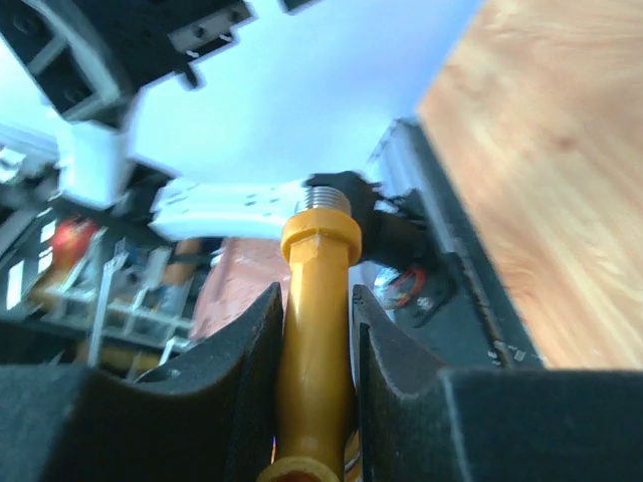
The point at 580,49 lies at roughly 36.3cm from the camera.
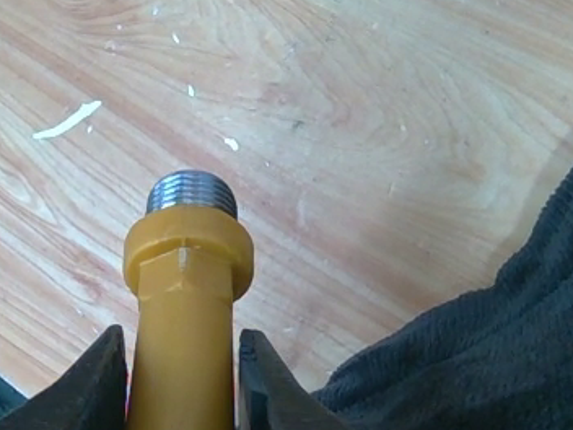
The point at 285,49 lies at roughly 25.9cm from the camera.
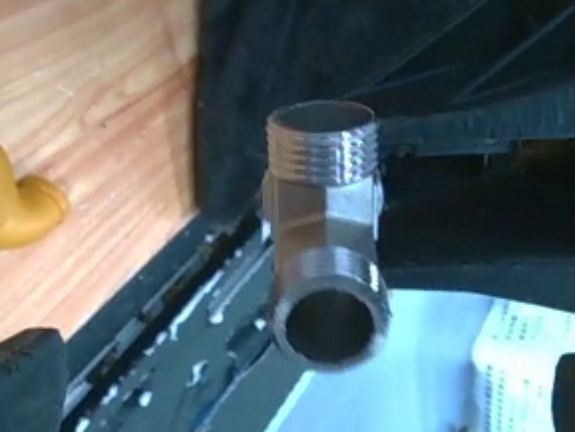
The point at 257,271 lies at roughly 46.4cm from the camera.
